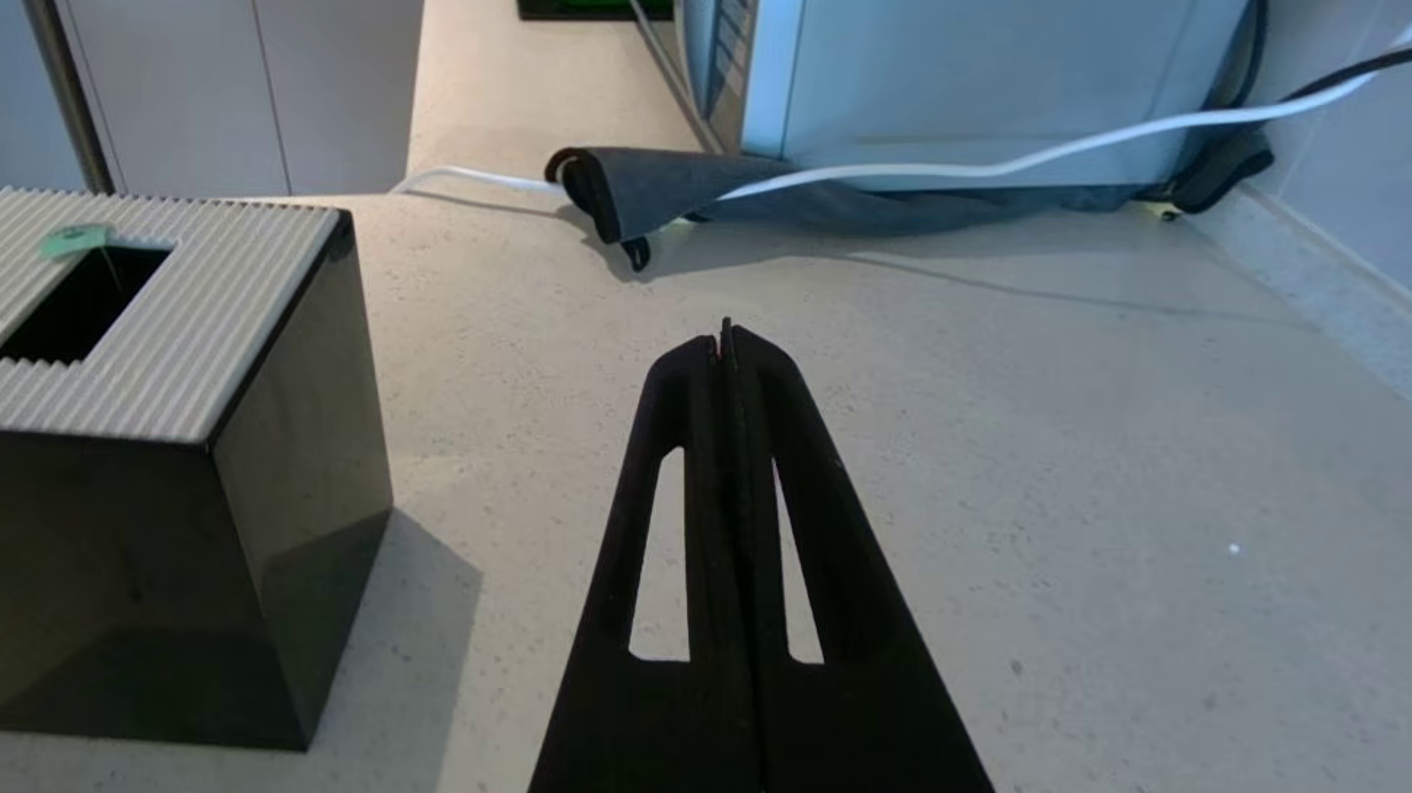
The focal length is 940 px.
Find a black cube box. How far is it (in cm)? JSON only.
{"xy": [66, 445], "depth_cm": 24.3}
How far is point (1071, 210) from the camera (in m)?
0.690
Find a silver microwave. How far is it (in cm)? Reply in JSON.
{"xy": [935, 15], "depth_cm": 57.2}
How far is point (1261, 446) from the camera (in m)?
0.489
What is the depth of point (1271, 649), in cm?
38.6
